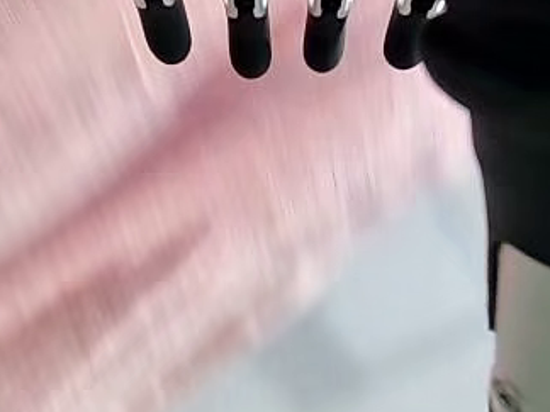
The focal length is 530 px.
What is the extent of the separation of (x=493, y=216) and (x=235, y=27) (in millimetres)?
126

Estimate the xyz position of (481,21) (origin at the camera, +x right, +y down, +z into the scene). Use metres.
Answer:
(0.022, -0.020, 0.055)

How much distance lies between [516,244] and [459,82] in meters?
0.024

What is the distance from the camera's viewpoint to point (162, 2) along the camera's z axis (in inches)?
6.14

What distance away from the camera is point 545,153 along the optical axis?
57mm

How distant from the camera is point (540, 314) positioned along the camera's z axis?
0.077 metres

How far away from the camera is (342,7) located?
0.164 meters

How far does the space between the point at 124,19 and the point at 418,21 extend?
0.591 ft

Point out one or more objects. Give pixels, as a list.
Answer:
- pink towel [21, 250]

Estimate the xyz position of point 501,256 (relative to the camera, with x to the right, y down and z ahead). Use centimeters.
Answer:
(3.4, 0.8, 7.8)

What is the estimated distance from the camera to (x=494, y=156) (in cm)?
6.4

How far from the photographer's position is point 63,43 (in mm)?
275

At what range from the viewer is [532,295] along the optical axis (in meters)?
0.076

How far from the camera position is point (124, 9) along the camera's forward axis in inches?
10.69
